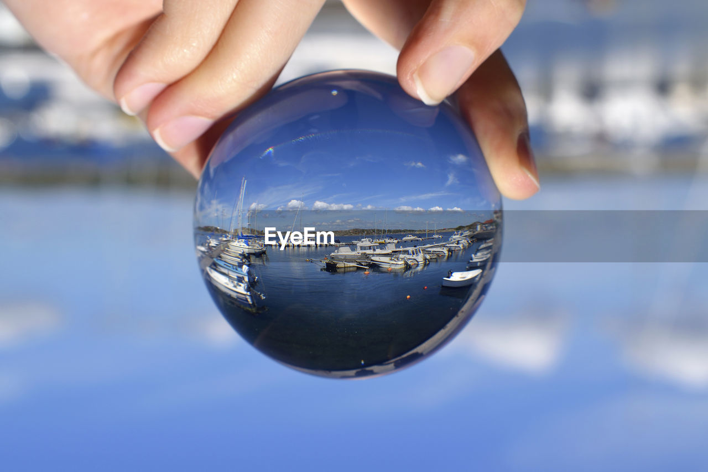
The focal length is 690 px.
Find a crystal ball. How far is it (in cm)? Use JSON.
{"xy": [347, 225], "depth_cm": 14.9}
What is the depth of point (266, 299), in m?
0.160
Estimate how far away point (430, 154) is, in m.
0.157
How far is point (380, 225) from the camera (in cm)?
14.9
